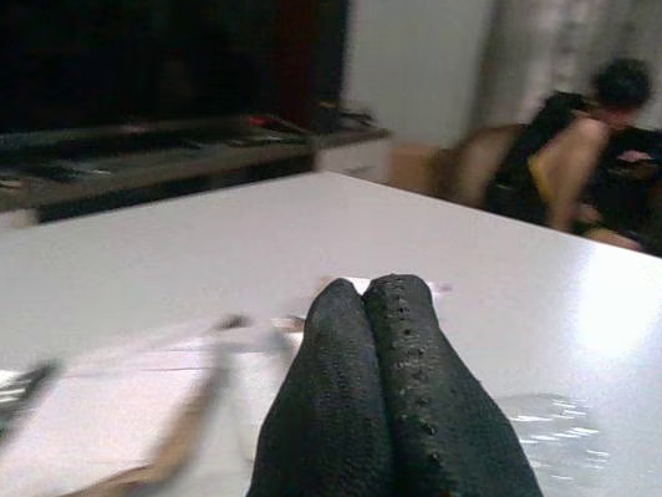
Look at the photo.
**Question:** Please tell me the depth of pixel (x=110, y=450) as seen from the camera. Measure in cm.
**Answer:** 22.9

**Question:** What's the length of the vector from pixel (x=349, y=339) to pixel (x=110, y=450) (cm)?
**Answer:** 20.6

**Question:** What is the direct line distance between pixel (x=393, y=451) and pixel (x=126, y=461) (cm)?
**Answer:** 20.7

